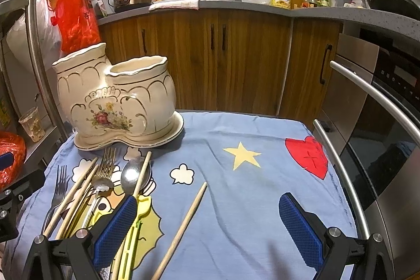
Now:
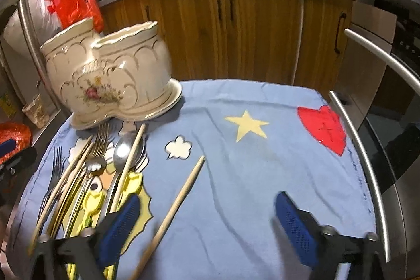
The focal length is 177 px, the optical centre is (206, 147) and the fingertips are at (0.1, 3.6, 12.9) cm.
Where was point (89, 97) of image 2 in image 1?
[98, 121]
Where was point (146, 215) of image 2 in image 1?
[157, 233]
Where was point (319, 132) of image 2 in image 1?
[304, 160]
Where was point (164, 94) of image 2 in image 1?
[168, 125]
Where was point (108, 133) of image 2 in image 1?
[114, 156]
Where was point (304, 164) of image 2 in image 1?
[293, 188]
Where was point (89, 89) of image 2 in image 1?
[100, 114]
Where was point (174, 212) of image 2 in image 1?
[183, 230]
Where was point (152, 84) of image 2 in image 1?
[160, 116]
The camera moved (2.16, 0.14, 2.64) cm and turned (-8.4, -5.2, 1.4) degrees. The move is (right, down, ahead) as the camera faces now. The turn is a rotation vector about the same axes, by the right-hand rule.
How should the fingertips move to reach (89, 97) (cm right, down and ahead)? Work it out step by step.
In image 1: (98, 121)
Lens distortion: too large to triangulate
Depth ≈ 17.8 cm
Right of the camera ≈ -14.4 cm
Down from the camera ≈ -6.3 cm
From the fingertips = (right, down, depth) - fingertips = (-14.4, -6.3, 17.8) - (0.1, 3.6, 12.9) = (-14.5, -9.9, 4.9) cm
Between the fingers? no
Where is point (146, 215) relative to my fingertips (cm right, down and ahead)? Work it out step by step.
In image 1: (157, 233)
Lens distortion: large, but it has little effect on this depth
Without the rotation = (157, 233) rotated by (8.4, 5.2, -1.4) degrees = (178, 202)
Disparity in x = 178 - 146 = 32 px
Pixels from centre = 178 - 206 = -28 px
Depth = (focal length · move right - pixels from centre · move ahead) / disparity = (177 · 2.16 - (-28) · 2.64) / 32 = (382.32 - (-73.92)) / 32 = 456.24 / 32 = 14.3 cm
Right of the camera ≈ -5.3 cm
Down from the camera ≈ 6.0 cm
From the fingertips = (right, down, depth) - fingertips = (-5.3, 6.0, 14.3) - (0.1, 3.6, 12.9) = (-5.4, 2.4, 1.4) cm
Between the fingers? no
